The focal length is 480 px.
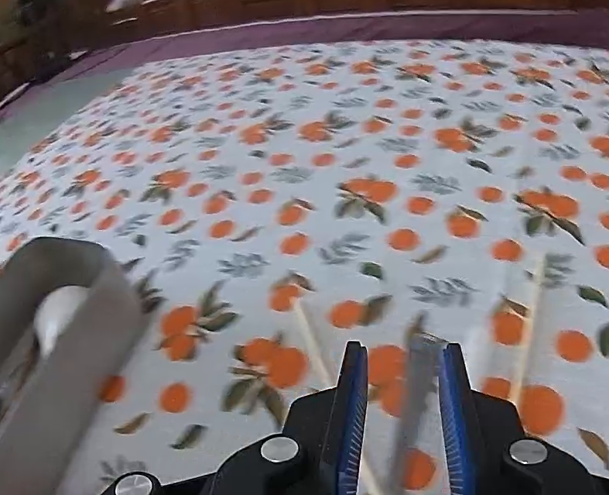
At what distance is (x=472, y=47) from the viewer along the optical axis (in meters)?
0.562

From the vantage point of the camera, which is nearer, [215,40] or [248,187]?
[248,187]

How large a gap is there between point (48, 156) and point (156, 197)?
1.015ft

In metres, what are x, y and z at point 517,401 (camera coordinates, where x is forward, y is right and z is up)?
(0.207, 0.101, -0.076)

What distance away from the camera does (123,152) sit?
0.545 meters

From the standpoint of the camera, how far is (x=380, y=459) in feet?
0.679

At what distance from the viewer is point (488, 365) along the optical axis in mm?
229

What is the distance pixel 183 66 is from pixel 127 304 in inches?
23.01

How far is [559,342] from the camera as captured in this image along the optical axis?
8.88 inches

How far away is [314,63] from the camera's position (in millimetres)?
616

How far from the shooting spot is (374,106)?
1.560 ft

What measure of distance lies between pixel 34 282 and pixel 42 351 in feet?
0.240

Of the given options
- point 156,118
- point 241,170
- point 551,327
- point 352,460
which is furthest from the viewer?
point 156,118

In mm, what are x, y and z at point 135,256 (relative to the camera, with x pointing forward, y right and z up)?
(375, -140, -8)

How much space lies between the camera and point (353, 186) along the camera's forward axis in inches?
14.76

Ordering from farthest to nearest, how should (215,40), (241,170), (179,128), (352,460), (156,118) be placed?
(215,40)
(156,118)
(179,128)
(241,170)
(352,460)

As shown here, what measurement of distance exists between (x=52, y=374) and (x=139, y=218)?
0.206m

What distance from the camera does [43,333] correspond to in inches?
12.05

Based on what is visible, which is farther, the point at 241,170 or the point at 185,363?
the point at 241,170

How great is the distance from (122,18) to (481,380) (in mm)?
1912

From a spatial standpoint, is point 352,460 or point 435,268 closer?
point 352,460

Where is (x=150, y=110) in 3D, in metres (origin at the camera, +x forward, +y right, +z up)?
(0.632, -0.224, 0.188)

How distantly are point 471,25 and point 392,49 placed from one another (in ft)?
1.617
